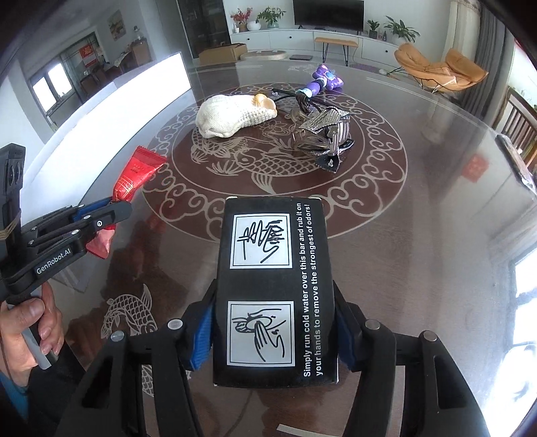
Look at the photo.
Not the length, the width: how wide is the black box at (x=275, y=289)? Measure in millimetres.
It measures about 58 mm.
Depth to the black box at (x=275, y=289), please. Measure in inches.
It's 3.8 in away.
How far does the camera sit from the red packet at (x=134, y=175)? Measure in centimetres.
It's 16.2 cm away.
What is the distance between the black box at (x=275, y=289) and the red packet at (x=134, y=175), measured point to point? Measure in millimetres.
roughly 171 mm
